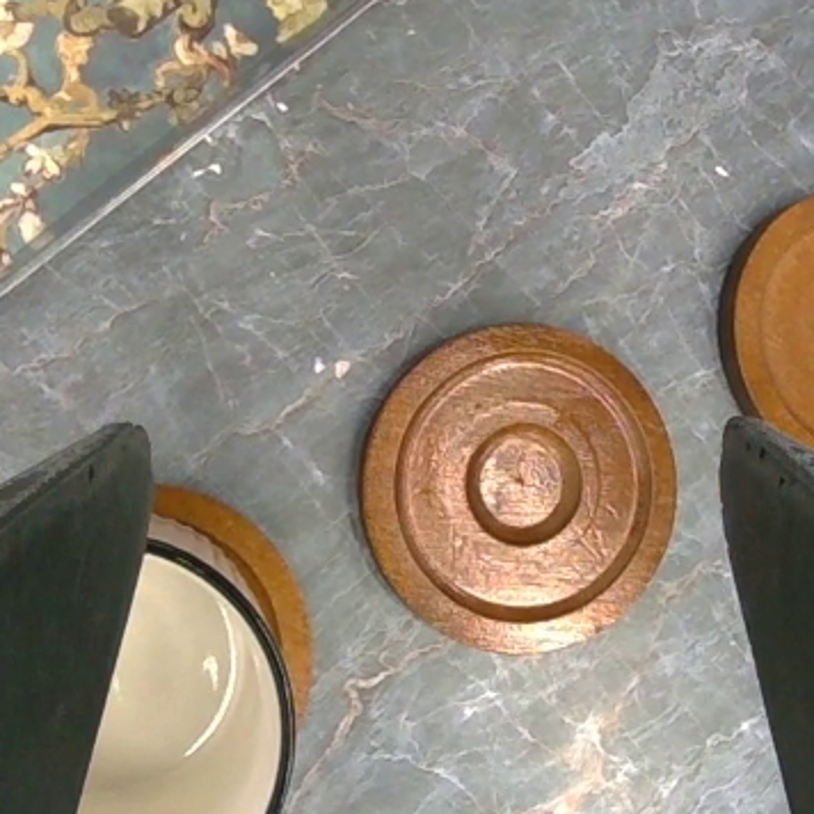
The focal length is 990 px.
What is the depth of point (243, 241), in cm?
32.9
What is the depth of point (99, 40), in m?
0.32
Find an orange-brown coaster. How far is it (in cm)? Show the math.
Pixel: (517, 465)
Endpoints: (519, 325), (519, 652)
Span in the image = 652 - 325 = 327 px
Actual span ≈ 10.7 cm
Depth = focal length · actual span / span in the image = 990 · 10.7 / 327 = 32.4 cm
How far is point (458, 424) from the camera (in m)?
0.33
